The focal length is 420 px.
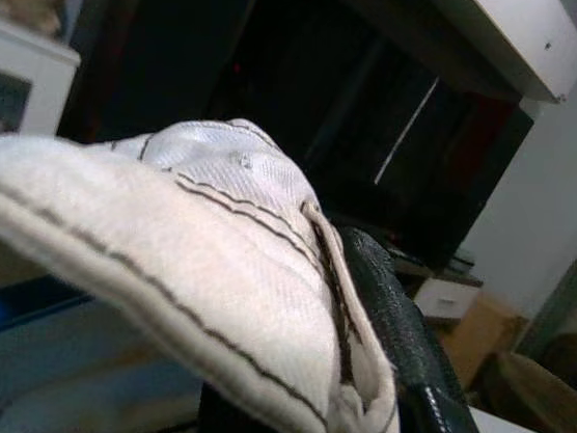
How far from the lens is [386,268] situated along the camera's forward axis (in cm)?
7.9

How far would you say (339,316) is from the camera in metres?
0.063

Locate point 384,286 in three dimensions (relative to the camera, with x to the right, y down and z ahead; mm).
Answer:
(16, 12, 72)

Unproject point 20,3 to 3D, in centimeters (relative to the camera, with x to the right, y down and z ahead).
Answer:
(-62.2, -49.3, 93.9)

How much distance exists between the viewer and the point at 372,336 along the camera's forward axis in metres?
0.062

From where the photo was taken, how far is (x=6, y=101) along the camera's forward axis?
2.703 ft

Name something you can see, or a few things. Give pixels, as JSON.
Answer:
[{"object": "waistband cloth", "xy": [207, 251]}]

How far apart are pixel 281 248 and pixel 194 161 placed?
0.086 ft

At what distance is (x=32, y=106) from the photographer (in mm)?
828

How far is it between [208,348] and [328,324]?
1.7 centimetres

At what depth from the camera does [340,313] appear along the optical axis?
0.063m

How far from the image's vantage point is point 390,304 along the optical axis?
69 mm

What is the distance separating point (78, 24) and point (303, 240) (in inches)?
48.93

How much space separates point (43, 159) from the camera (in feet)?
0.198
